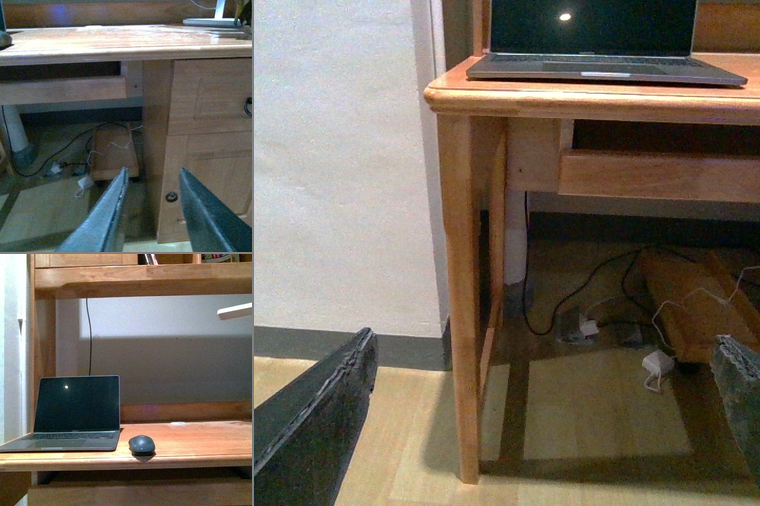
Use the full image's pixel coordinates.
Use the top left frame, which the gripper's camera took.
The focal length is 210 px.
The distance from the camera to the cabinet doors near x=229, y=120 is 52.0 centimeters.
The spot at pixel x=59, y=172 appears at a camera distance of 118.8 centimeters.
The distance between the camera and the spot at pixel x=47, y=194 comes out to 106.5 centimeters.
Between the spot at pixel x=84, y=60 and the spot at pixel x=236, y=17, the one lying at greater depth is the spot at pixel x=236, y=17.
